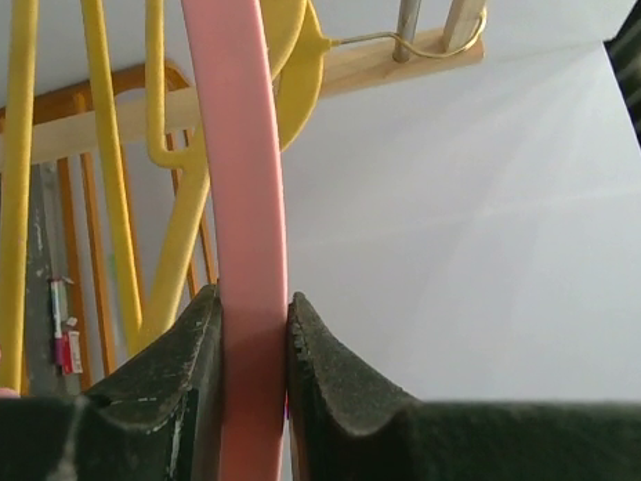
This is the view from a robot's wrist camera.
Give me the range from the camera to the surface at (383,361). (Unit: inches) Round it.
Approximately 33 inches
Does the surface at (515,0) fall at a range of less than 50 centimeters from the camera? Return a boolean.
False
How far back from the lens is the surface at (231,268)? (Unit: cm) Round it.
Approximately 12 centimeters
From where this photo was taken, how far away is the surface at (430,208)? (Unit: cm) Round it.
Approximately 87 centimeters
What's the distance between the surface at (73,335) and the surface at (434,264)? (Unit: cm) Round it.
Approximately 59 centimeters
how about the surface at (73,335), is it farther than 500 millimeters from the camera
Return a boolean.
True
